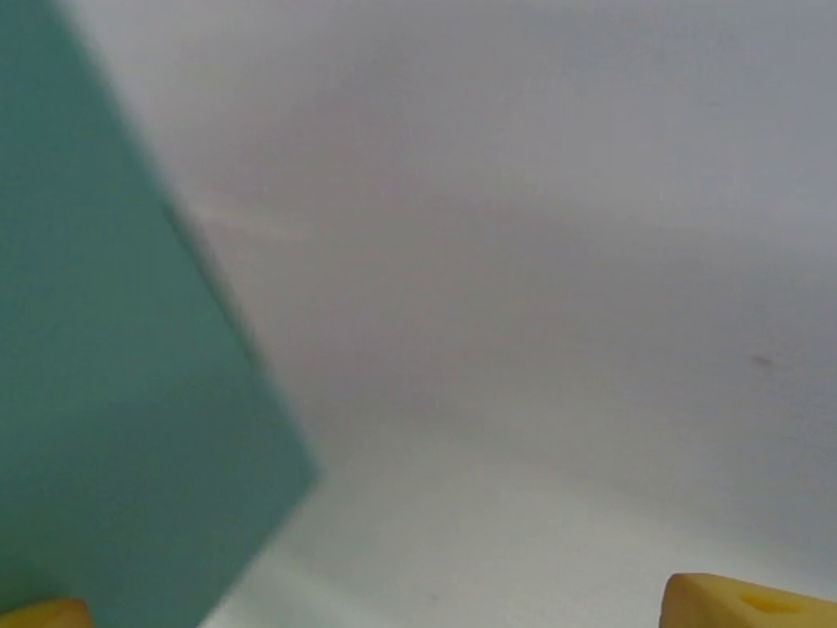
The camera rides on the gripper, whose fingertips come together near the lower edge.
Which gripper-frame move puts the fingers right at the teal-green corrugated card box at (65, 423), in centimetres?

4.0 cm to the left, 3.0 cm up and 0.4 cm forward

